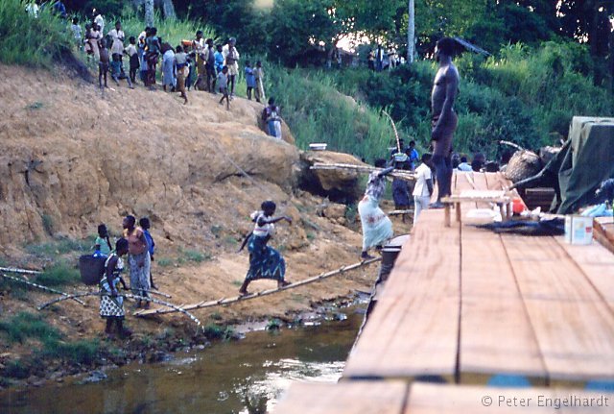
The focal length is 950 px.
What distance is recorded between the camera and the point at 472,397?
112 inches

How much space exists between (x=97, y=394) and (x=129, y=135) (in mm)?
7172

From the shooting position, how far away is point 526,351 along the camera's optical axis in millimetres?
3396

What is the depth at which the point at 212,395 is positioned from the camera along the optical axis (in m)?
12.0

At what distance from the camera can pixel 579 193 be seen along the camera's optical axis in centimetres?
944

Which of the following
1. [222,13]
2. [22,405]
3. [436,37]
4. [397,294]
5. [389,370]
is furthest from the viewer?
[436,37]

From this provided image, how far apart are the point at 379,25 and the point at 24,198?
20.0 metres

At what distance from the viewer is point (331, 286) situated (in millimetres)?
17969

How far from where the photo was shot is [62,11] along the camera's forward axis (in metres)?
22.0

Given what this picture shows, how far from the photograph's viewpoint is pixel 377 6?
32094 millimetres

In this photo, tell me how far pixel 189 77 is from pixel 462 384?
19.0m

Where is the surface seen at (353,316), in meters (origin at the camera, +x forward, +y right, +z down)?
(16.31, 0.80, 1.88)

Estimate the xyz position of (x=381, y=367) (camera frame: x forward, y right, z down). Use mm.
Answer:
(3205, 251, 541)

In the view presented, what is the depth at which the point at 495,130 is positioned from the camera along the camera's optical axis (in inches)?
1236

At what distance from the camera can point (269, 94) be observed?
26.8 meters

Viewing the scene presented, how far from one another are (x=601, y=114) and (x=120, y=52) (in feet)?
70.4

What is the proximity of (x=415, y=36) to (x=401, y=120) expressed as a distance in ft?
25.4

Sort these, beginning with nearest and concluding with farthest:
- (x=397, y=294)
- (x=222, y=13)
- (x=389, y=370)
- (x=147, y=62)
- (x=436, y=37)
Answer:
(x=389, y=370), (x=397, y=294), (x=147, y=62), (x=222, y=13), (x=436, y=37)

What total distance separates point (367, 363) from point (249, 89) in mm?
21019

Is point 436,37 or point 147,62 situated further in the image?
point 436,37

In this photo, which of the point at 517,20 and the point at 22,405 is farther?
the point at 517,20

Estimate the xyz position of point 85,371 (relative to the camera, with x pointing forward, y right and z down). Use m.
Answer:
(12.35, -2.88, 2.13)
